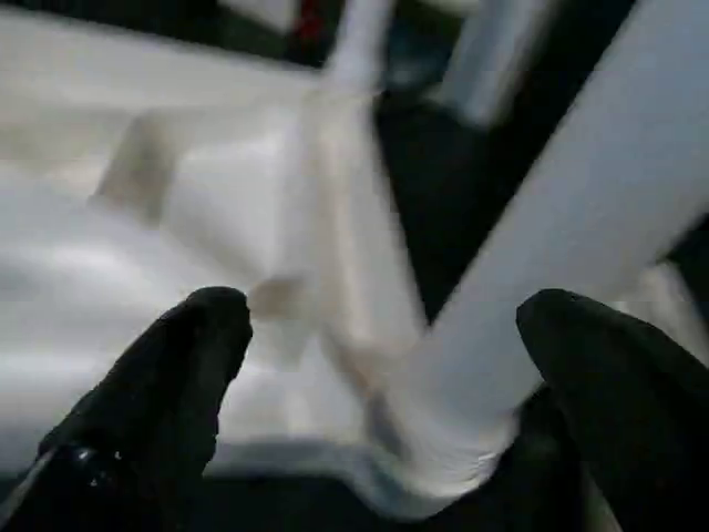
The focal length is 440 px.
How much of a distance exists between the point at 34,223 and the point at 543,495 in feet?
0.880

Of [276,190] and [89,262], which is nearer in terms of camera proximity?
[89,262]

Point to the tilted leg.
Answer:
(554, 233)

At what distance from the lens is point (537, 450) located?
0.212m

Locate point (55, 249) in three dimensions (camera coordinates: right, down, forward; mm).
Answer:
(-140, -10, 202)

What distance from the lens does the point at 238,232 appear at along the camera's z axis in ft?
0.813

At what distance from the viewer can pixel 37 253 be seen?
19.9cm

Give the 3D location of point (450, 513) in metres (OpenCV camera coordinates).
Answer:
(0.039, 0.102, 0.182)

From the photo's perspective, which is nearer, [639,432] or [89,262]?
[639,432]

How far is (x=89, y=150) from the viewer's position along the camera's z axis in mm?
267

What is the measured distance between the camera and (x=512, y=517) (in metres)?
0.186

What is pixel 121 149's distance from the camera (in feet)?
0.893

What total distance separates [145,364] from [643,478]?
0.084 metres

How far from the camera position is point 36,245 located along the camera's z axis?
20.1 cm

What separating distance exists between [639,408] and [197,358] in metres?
0.076

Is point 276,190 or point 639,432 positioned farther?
point 276,190

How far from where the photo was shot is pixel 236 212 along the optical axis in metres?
0.259
